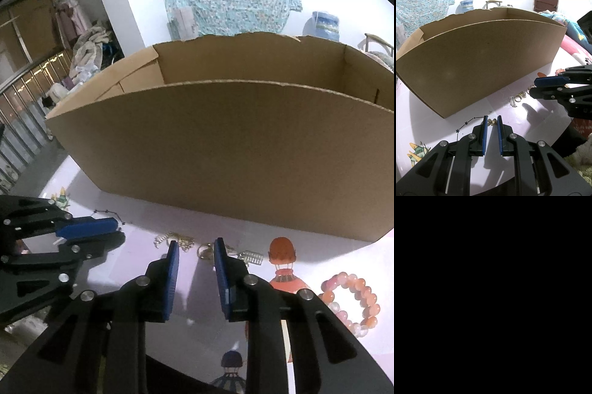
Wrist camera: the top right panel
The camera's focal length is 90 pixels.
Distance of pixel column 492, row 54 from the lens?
8.5 cm
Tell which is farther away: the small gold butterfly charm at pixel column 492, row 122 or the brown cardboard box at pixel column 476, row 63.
The small gold butterfly charm
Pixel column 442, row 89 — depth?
8.3 cm
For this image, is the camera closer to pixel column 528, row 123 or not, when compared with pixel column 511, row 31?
Nope
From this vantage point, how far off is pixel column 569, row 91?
7.8 cm
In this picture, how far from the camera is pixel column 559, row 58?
21.4 cm
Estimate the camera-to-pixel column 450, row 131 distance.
11.9 cm
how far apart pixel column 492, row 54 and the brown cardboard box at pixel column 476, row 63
1.8 cm
